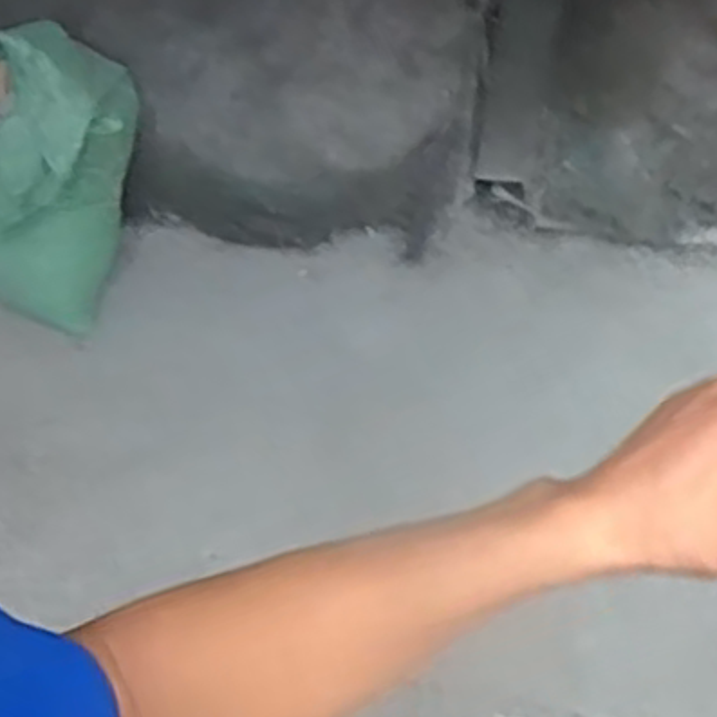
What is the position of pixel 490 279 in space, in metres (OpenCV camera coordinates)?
(0.227, -0.138, 1.985)

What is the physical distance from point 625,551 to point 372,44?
4.551 feet

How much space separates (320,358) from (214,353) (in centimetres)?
18.3

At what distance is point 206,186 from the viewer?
1.986 m

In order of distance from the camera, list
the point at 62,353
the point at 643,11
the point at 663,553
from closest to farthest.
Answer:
1. the point at 663,553
2. the point at 643,11
3. the point at 62,353

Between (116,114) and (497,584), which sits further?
(116,114)

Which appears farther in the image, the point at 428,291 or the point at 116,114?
the point at 428,291

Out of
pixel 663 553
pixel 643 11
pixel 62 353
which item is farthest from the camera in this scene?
pixel 62 353

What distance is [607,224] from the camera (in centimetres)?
192.8

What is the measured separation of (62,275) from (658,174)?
40.08 inches

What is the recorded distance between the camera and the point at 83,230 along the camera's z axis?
1.940 m

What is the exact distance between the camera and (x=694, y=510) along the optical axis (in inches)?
19.00

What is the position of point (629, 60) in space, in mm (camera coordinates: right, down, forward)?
(405, -447, 1717)

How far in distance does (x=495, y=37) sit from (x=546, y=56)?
8.2cm

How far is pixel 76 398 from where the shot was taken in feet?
6.220

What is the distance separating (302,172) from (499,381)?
49.0 centimetres

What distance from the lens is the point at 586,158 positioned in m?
1.833

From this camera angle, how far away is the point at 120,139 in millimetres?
1763

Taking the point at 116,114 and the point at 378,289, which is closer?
the point at 116,114

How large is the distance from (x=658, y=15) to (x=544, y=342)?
1.886 ft

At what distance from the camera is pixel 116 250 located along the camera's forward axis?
1.997m

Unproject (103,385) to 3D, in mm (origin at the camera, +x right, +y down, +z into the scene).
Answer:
(-428, 46, 1906)

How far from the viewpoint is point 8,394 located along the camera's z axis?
6.206 feet
